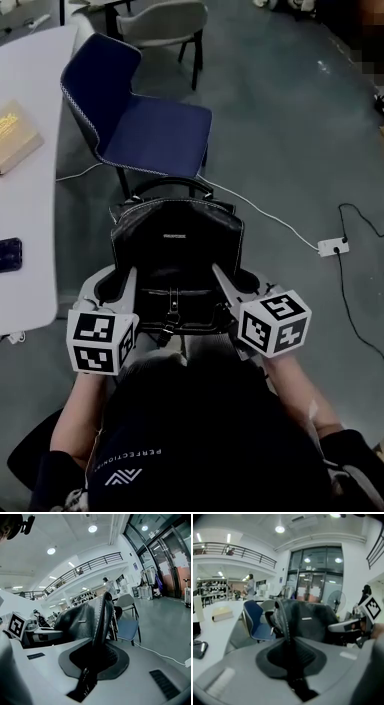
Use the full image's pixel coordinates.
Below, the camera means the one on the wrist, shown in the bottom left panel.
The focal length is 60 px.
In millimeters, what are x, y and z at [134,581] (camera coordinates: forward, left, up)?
(3370, -2775, 2013)

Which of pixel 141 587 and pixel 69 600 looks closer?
pixel 141 587

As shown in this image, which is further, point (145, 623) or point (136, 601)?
point (136, 601)

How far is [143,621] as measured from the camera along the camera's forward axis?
1.143m

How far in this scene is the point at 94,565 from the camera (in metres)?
3.589

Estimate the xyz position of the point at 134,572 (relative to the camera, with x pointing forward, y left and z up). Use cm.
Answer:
(287.1, -256.5, 241.5)

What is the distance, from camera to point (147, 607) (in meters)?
1.624

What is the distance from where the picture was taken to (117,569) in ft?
12.355

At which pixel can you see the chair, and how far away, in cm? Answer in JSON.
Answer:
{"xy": [128, 628], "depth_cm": 65.4}

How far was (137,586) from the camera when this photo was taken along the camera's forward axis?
289.9 cm

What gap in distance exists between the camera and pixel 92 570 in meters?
3.454

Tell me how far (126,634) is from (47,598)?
6.397 meters

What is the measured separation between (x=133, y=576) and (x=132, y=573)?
0.245 metres

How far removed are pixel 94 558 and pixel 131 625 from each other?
16.164 ft

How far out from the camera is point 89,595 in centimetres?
451.1

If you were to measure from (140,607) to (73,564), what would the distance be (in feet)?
19.733

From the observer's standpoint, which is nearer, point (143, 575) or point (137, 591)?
point (143, 575)

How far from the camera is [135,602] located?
2.551m

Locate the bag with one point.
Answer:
(79,620)
